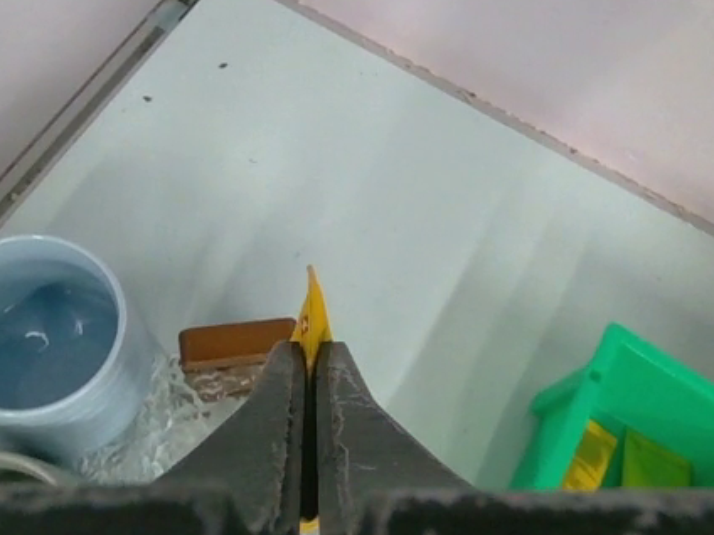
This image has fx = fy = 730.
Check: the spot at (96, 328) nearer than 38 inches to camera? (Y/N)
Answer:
Y
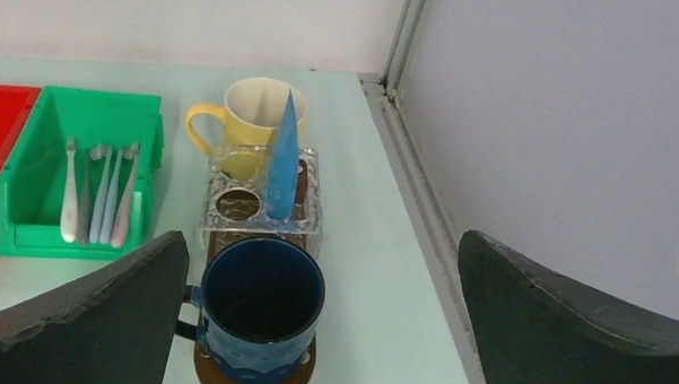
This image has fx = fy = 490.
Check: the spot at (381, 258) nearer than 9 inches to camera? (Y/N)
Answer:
N
